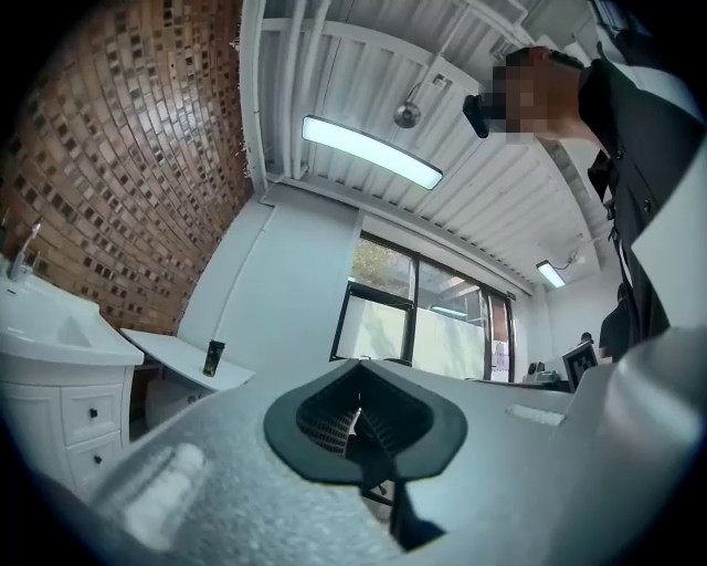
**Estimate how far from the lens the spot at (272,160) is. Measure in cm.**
Approx. 170.7 cm

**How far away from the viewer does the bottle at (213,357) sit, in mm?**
Approx. 677 mm

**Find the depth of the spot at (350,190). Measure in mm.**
Approx. 1899 mm

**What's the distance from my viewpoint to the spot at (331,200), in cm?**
Approx. 192.6 cm

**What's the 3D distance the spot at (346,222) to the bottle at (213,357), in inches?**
Approx. 67.5 in

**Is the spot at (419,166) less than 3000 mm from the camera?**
Yes

